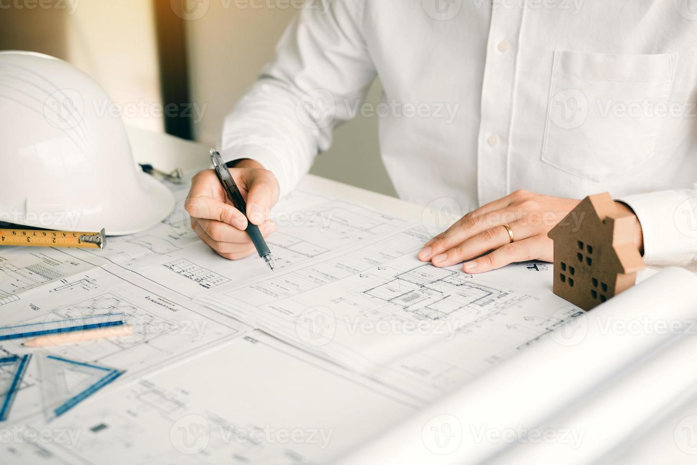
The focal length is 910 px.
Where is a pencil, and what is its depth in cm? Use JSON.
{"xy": [80, 336], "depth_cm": 69.5}
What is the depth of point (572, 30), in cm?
96.7
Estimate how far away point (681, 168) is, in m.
0.997
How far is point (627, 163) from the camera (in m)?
0.986
